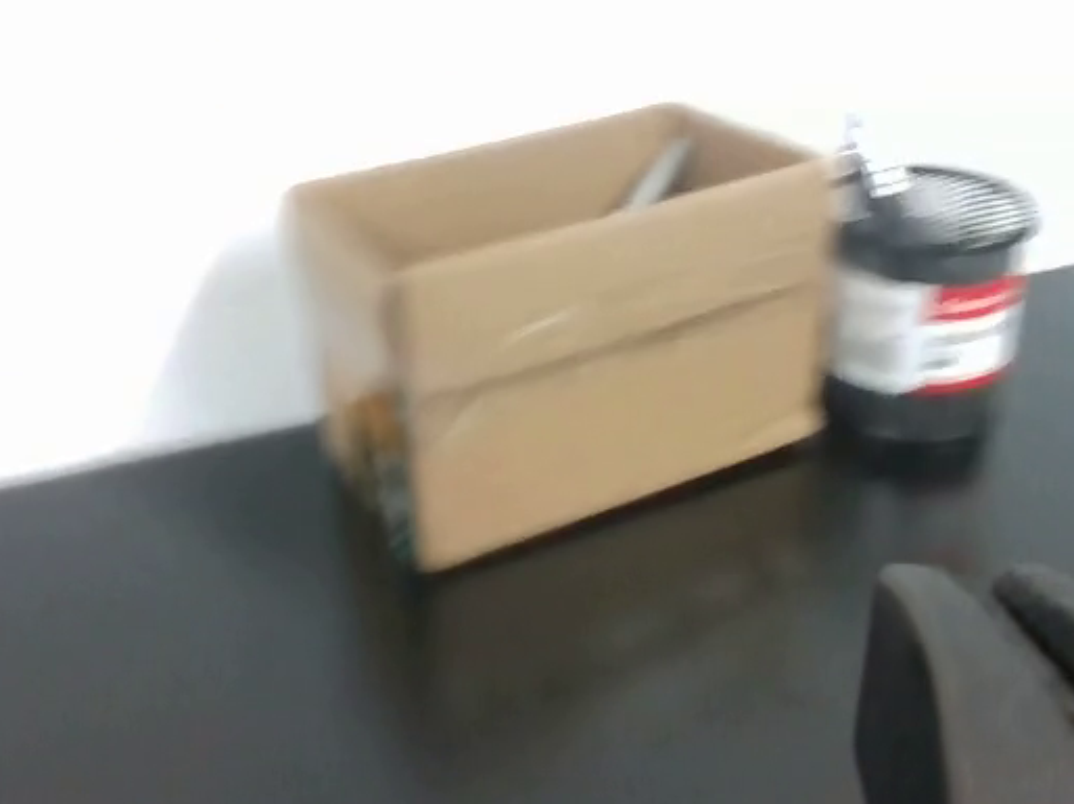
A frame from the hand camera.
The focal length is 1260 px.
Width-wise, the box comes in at 220 mm.
